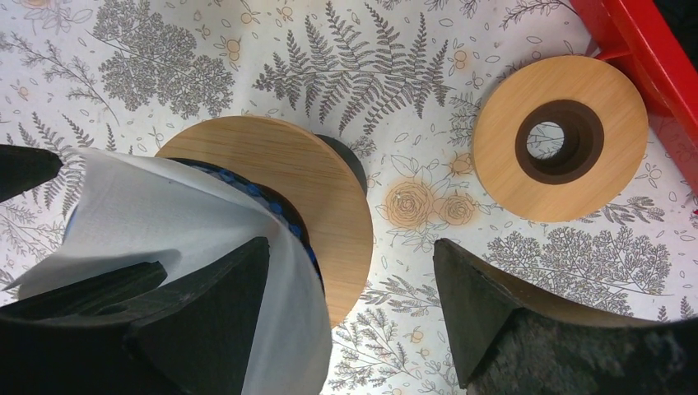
I need to know which is nearer the camera, the spot at pixel (193, 308) or the spot at pixel (528, 200).
A) the spot at pixel (528, 200)
B) the spot at pixel (193, 308)
B)
Distance of the spot at pixel (27, 187) from the lens?
A) 89 mm
B) 52 mm
C) 152 mm
D) 30 mm
C)
The spot at pixel (377, 218) and the spot at pixel (43, 271): which of them is farther from the lens?
A) the spot at pixel (43, 271)
B) the spot at pixel (377, 218)
B)
What depth does the camera see the spot at pixel (578, 25) at?
A) 258 mm
B) 374 mm
A)
